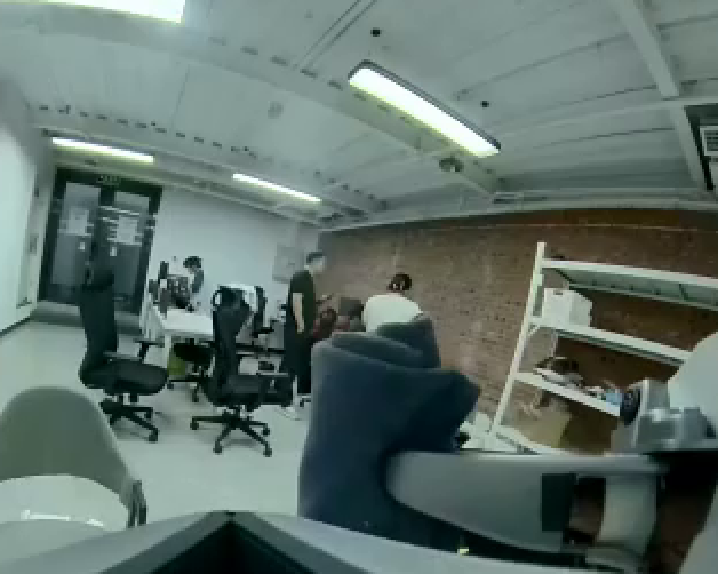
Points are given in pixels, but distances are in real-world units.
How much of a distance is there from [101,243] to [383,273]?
4153mm

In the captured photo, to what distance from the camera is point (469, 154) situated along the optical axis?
3.32 m

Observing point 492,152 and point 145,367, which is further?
point 492,152

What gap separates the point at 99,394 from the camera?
215.0cm

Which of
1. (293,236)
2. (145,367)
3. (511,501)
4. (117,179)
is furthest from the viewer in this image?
(293,236)

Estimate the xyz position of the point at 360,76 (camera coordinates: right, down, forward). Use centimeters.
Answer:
(7.0, -119.0, 192.9)

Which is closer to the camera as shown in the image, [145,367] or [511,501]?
[511,501]

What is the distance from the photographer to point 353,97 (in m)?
2.76

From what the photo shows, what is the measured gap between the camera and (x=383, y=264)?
5.05 metres

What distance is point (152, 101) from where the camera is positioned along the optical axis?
2.89 metres

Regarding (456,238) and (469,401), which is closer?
(469,401)

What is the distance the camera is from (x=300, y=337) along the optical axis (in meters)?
3.40

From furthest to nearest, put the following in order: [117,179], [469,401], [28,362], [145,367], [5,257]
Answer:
[117,179]
[5,257]
[28,362]
[145,367]
[469,401]

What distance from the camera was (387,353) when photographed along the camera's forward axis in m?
0.16

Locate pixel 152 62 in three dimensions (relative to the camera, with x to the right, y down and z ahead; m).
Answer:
(-1.481, -1.905, 2.259)

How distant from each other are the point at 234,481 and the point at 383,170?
3.67 meters

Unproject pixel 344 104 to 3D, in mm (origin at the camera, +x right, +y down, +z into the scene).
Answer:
(-48, -1444, 2713)

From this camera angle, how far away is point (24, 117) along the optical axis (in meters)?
2.49

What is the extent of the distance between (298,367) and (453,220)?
97.38 inches

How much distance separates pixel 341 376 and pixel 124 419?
8.505 feet

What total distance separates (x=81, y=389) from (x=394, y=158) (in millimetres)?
3887

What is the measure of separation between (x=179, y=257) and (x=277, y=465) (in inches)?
148.32

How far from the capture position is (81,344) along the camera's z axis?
10.907ft
